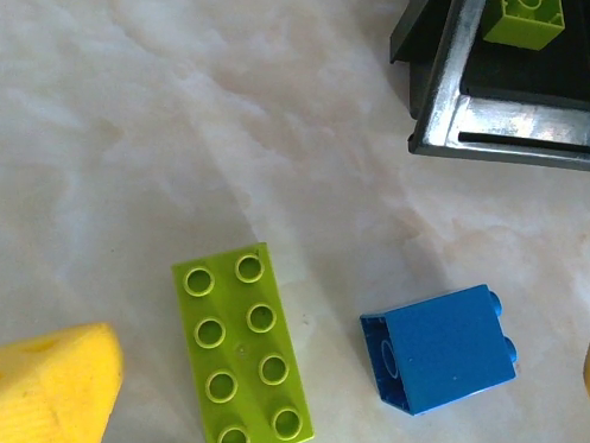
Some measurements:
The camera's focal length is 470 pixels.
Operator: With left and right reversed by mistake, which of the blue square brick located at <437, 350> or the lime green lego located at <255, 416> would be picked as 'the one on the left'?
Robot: the blue square brick
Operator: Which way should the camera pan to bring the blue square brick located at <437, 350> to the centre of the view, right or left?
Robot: right
